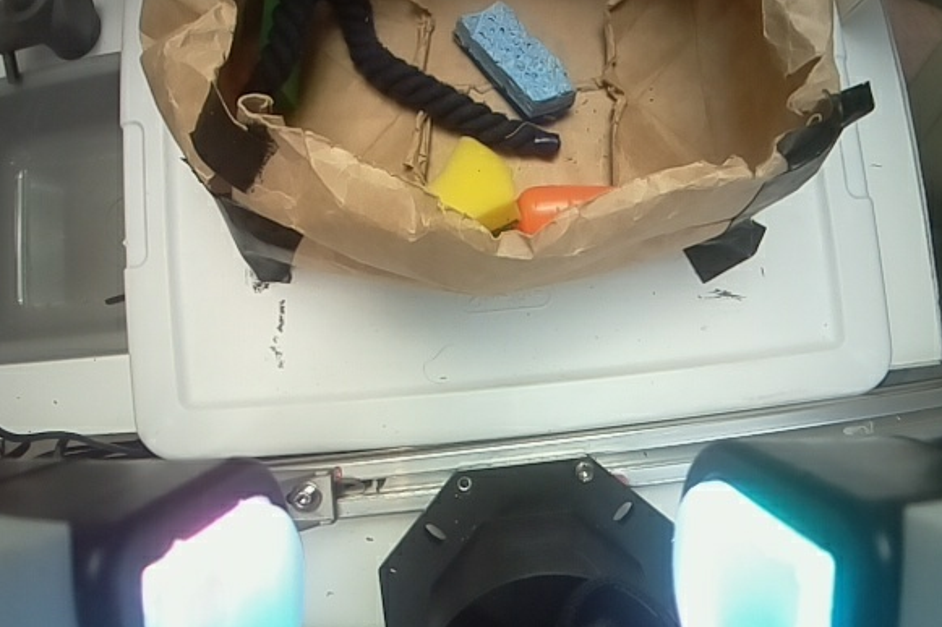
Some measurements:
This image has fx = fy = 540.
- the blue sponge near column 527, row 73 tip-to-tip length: 7.1cm
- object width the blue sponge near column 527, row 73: 3.1cm
